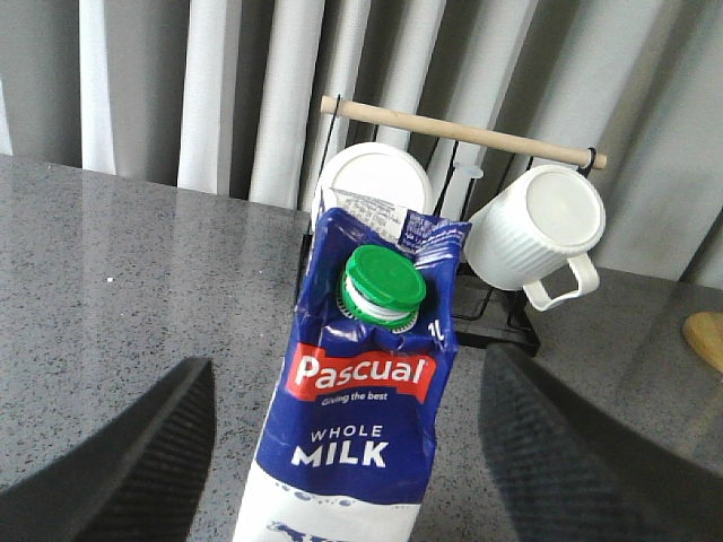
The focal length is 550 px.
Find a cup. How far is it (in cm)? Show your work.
Position in the image: (540, 226)
Edge pixels: (492, 286), (599, 199)
Size in the image = √((599 - 492)² + (286 - 199)²) = 138 px
Real size ≈ 11.4 cm
Depth = focal length × real size / size in the image = 550 × 11.4 / 138 = 45.4 cm
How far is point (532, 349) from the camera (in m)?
0.506
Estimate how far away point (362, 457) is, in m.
0.208
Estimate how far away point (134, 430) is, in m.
0.083
